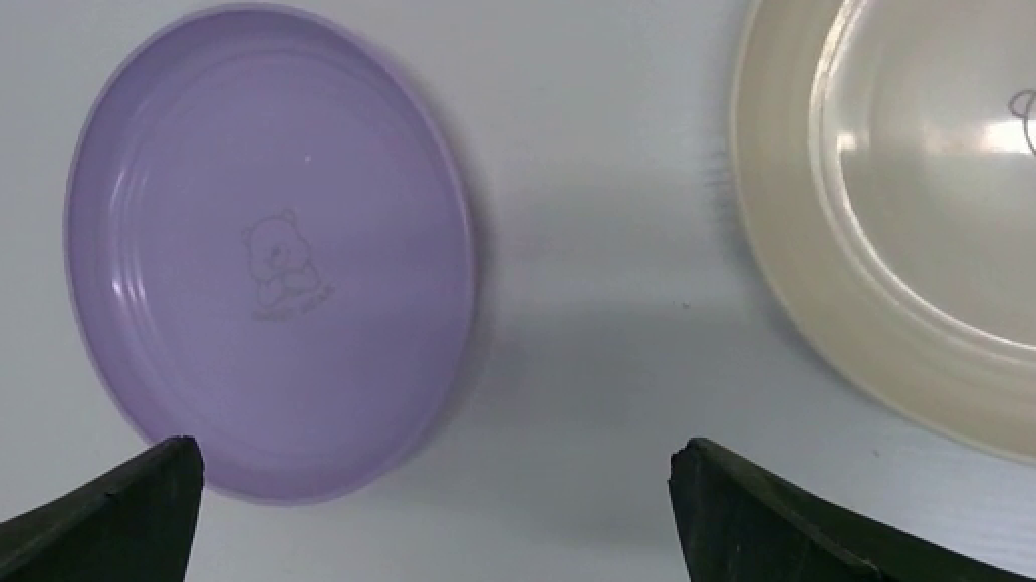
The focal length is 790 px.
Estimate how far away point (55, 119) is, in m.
0.38
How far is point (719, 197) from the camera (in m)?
0.26
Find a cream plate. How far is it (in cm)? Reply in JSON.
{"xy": [904, 99], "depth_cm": 23.1}
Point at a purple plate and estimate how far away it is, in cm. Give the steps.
Pixel: (270, 243)
Edge pixels: (271, 7), (271, 500)
Span in pixels = 500 - 7 = 493 px
Physical span: about 20.1 cm
Distance = focal length * physical span / span in pixels = 790 * 20.1 / 493 = 32.2 cm
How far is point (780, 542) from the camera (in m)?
0.10
